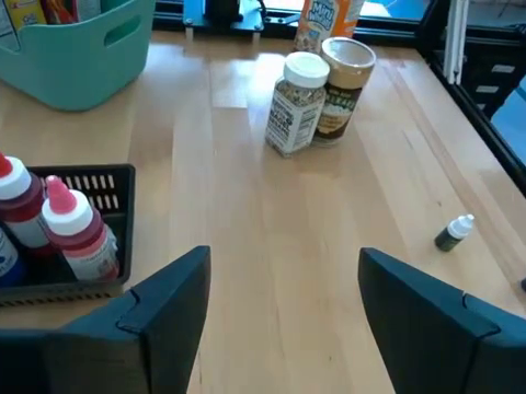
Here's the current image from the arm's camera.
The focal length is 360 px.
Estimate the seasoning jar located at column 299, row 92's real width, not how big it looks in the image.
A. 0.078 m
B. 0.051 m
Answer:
B
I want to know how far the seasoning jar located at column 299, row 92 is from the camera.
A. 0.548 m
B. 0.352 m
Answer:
B
